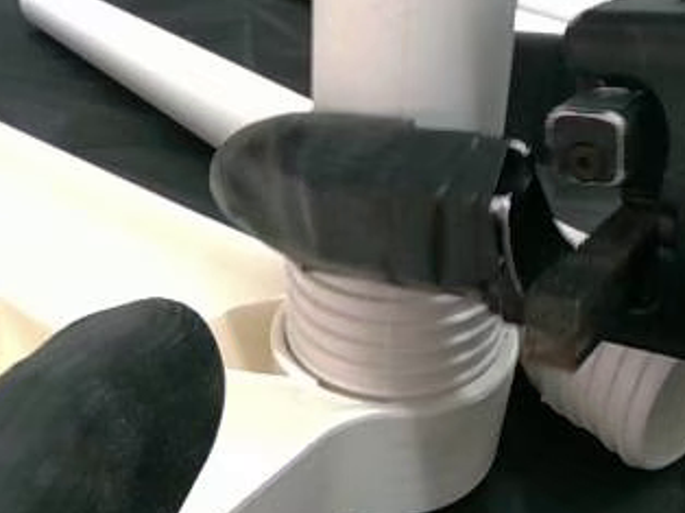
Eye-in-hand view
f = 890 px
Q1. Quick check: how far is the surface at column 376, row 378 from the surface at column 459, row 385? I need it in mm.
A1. 20mm

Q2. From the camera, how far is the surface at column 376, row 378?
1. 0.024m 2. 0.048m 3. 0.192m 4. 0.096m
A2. 3

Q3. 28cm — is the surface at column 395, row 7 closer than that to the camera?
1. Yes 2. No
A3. 1

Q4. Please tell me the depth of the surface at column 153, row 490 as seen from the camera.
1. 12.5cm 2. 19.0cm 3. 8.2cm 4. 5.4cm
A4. 3

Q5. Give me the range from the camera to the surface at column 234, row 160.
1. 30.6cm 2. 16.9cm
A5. 2

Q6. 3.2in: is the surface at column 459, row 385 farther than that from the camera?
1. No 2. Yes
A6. 2

